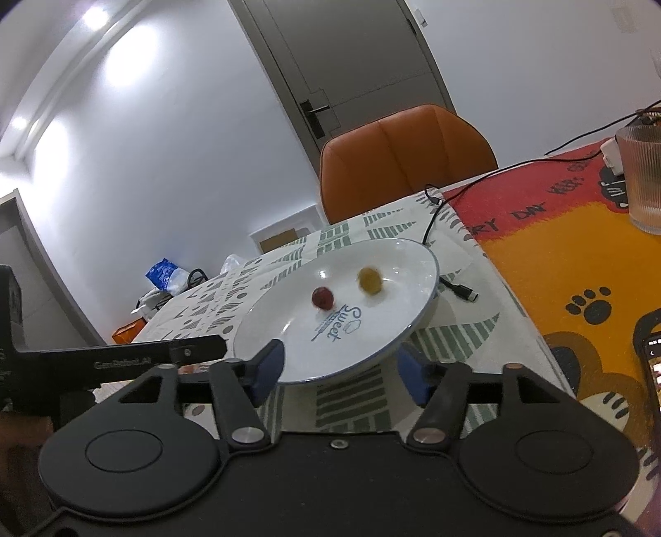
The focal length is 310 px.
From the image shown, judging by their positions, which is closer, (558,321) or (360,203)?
(558,321)

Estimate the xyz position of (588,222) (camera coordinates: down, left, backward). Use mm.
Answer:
(-57, -276, -257)

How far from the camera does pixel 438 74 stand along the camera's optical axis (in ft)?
4.563

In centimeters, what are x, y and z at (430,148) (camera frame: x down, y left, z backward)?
(-33.1, -24.2, -75.0)

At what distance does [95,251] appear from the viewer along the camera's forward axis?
1.927 metres

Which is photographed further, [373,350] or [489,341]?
[373,350]

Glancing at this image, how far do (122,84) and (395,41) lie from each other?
5.749ft

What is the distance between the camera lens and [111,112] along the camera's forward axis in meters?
1.459

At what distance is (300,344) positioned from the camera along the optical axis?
0.964 feet

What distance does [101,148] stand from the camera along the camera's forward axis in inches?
61.68

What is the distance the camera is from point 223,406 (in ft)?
0.218

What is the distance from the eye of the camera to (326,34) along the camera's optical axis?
4.296 ft

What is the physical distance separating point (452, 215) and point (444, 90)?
1488mm

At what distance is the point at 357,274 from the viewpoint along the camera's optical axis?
0.339 m

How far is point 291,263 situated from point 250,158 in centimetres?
139.0

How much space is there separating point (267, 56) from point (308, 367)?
1.738 metres

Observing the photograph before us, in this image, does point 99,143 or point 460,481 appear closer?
point 460,481

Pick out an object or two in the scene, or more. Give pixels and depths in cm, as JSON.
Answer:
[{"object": "small green-yellow fruit", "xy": [370, 279], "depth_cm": 30.7}, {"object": "USB plug", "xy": [460, 291], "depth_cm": 25.6}, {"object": "small red fruit", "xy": [322, 297], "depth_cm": 31.9}]
